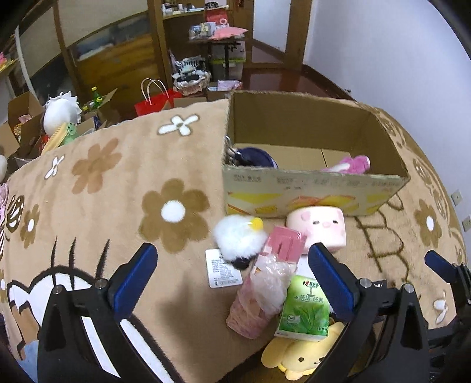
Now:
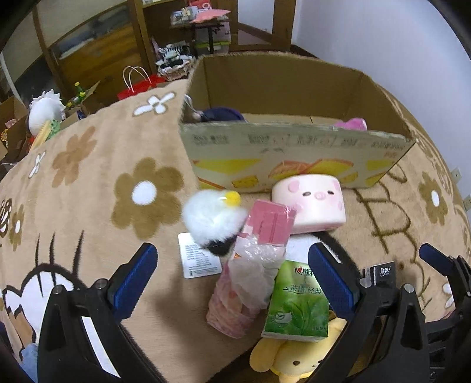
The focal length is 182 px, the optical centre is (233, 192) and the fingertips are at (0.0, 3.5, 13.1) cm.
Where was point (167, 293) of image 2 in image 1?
[193, 300]
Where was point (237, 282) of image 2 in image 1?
[257, 291]
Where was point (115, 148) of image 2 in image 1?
[142, 165]
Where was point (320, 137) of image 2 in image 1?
[331, 180]
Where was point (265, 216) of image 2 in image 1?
[283, 240]
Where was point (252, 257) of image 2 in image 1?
[271, 271]
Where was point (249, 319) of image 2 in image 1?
[265, 322]
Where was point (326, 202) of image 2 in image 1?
[331, 230]
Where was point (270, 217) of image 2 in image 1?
[287, 241]
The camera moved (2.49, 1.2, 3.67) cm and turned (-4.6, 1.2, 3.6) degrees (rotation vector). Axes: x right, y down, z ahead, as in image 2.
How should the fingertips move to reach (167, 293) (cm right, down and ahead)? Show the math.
In image 1: (193, 300)
Lens distortion: too large to triangulate
Depth ≈ 16.3 cm
Right of the camera ≈ -7.0 cm
Down from the camera ≈ 10.7 cm
Offset = (right, down, depth) − fingertips = (-7.0, 10.7, 16.3) − (0.0, 3.5, 13.1) = (-7.0, 7.2, 3.2) cm
If I closed now, would that point be between the fingertips? no
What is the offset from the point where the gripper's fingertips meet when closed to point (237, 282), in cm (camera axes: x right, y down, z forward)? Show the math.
In image 1: (257, 291)
Lens distortion: too large to triangulate
Depth ≈ 13.8 cm
Right of the camera ≈ 0.4 cm
Down from the camera ≈ 7.4 cm
Offset = (right, down, depth) − fingertips = (0.4, 7.4, 13.8) − (0.0, 3.5, 13.1) = (0.4, 3.9, 0.7) cm
If I closed now, would that point be between the fingertips? no
